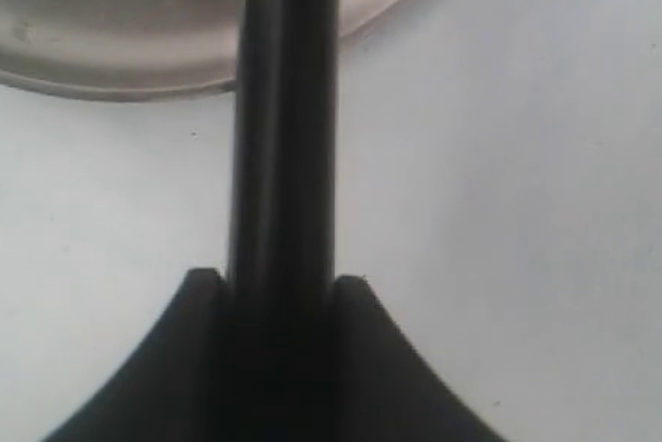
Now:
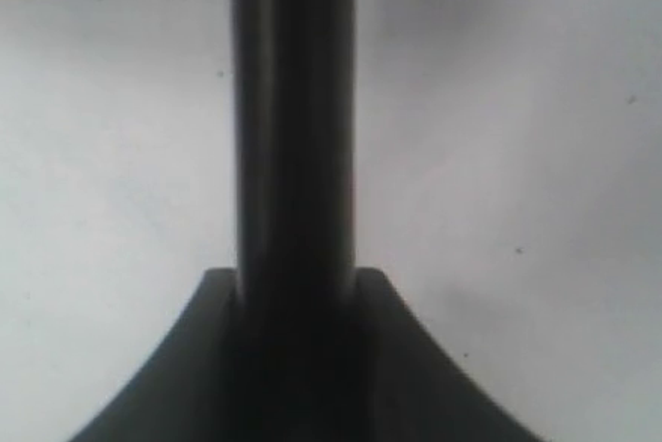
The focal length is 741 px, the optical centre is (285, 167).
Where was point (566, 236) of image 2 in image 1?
[359, 158]
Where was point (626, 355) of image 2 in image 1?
[401, 224]
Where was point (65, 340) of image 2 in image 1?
[93, 263]
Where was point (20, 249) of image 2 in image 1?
[70, 204]
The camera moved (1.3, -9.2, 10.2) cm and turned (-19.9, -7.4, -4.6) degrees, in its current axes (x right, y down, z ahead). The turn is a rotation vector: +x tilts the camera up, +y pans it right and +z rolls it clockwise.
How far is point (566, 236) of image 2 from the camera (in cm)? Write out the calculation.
Same point in image 1: (359, 158)
Lens distortion: small
Without the rotation = (359, 158) rotated by (19.9, 7.4, 4.6) degrees = (478, -104)
Shift in y = -104 - 236 = -340 px
Pixels from centre = -104 - 167 = -271 px
Depth = (focal length · move down - pixels from centre · move ahead) / shift = (741 · (-9.2) - (-271) · 10.2) / (-340) = (-6817.2 - (-2764.2)) / (-340) = -4053 / (-340) = 11.9 cm
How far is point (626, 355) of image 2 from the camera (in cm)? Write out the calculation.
Same point in image 1: (401, 224)
Lens distortion: small
Without the rotation = (401, 224) rotated by (19.9, 7.4, 4.6) degrees = (514, -27)
Shift in y = -27 - 355 = -382 px
Pixels from centre = -27 - 167 = -194 px
Depth = (focal length · move down - pixels from centre · move ahead) / shift = (741 · (-9.2) - (-194) · 10.2) / (-382) = (-6817.2 - (-1978.8)) / (-382) = -4838.4 / (-382) = 12.7 cm
